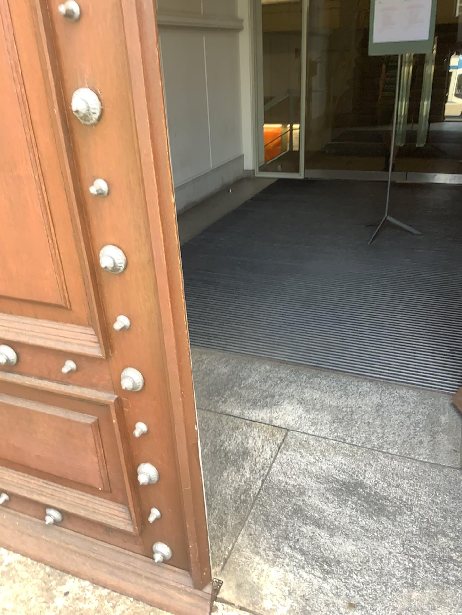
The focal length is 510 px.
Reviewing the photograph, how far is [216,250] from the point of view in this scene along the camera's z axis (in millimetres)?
4309

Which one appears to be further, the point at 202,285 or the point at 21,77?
the point at 202,285

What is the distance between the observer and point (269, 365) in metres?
2.66

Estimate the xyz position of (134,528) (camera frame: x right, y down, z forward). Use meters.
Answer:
(-0.28, 0.67, 1.50)

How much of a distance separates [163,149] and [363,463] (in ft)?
5.03

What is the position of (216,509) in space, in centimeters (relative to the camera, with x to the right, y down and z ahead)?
(-5, 74, 181)

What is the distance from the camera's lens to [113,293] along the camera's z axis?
1.14 metres

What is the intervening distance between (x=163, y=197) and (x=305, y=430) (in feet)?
4.93

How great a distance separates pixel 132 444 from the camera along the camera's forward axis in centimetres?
135

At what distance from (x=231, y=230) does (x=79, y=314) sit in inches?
141

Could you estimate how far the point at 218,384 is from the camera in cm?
251

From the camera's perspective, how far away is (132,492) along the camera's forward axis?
144 cm

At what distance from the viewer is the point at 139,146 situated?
94cm

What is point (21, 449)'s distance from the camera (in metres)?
1.57

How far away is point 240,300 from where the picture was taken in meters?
3.41

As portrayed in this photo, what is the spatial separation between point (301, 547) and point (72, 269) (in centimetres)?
116

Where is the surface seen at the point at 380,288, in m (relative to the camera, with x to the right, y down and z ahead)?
(1.03, -0.09, 3.49)

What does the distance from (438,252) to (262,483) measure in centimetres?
284

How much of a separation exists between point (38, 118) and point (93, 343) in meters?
0.52

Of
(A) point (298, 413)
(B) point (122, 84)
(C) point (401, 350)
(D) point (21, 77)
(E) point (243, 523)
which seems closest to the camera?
(B) point (122, 84)

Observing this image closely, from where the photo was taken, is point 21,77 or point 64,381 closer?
point 21,77

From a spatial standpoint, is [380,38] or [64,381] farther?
[380,38]

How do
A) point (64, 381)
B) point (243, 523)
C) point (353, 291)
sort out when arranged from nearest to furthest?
point (64, 381) < point (243, 523) < point (353, 291)
